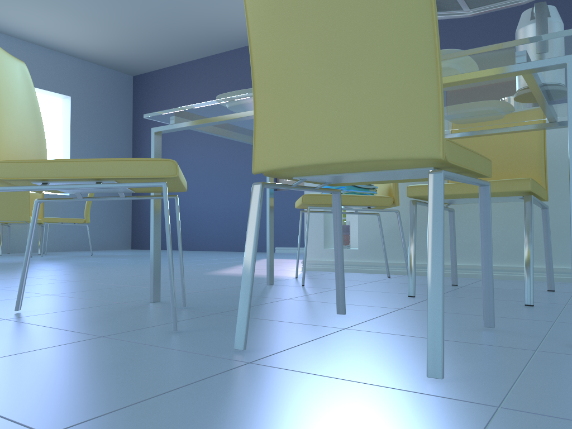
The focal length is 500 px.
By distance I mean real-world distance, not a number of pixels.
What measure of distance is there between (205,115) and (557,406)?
47.4 inches

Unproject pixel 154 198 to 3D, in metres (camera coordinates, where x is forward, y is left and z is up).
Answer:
(1.43, 0.38, 0.05)

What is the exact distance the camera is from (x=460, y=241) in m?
2.42

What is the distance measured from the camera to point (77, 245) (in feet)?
20.9

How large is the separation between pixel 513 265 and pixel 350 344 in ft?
5.32

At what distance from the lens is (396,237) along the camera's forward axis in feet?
8.54

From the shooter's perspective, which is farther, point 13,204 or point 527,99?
point 13,204

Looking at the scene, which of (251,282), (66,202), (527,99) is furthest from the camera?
(66,202)

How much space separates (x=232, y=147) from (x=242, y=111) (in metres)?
4.69

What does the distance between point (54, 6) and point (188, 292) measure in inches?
174

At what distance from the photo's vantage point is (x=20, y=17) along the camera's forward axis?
17.1ft

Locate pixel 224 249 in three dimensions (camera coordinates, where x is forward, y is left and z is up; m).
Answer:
(6.12, 0.76, -0.43)

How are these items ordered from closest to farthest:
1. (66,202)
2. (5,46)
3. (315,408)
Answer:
(315,408)
(5,46)
(66,202)

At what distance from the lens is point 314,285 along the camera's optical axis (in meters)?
2.08

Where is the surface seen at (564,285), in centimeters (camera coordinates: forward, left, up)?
(205, -115, -29)

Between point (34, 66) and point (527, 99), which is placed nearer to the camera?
point (527, 99)

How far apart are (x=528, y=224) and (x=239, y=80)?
16.6 feet

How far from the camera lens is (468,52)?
1011mm

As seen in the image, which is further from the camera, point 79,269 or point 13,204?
point 13,204

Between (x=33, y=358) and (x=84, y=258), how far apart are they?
3.75 meters

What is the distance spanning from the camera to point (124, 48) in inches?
240

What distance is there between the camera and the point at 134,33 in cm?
563

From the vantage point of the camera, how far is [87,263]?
11.9ft
